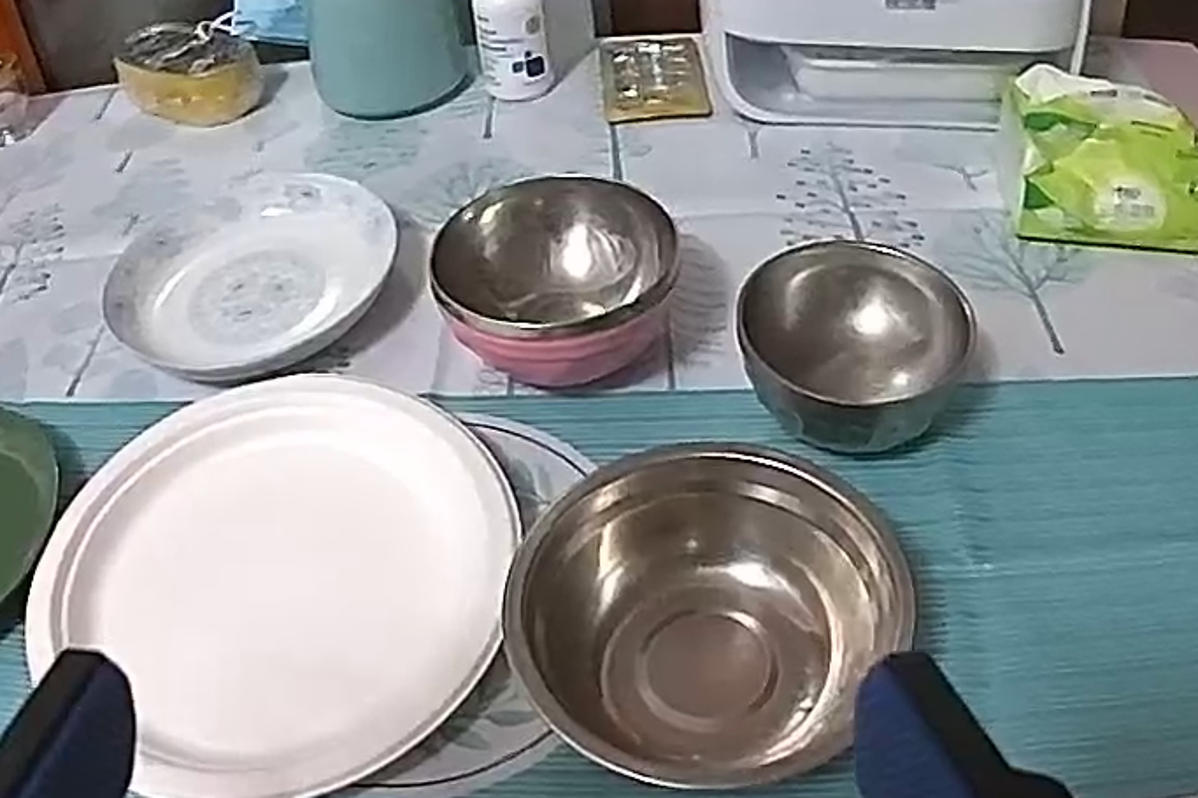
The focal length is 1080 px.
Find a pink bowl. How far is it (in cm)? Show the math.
Pixel: (572, 355)
Endpoints: (474, 352), (654, 345)
Apparent size = √((654 - 474)² + (352 - 345)²) = 180 px
Real size ≈ 8.5 cm
Distance from the camera = focal length · real size / apparent size = 1080 · 8.5 / 180 = 51.0 cm
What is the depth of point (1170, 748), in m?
0.344
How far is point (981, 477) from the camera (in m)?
0.456
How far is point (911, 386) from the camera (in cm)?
45.7
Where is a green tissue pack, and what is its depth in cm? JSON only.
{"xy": [1118, 165], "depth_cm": 53.2}
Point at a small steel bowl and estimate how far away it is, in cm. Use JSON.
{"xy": [855, 339], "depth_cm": 48.7}
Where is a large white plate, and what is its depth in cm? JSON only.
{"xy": [290, 560], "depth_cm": 47.7}
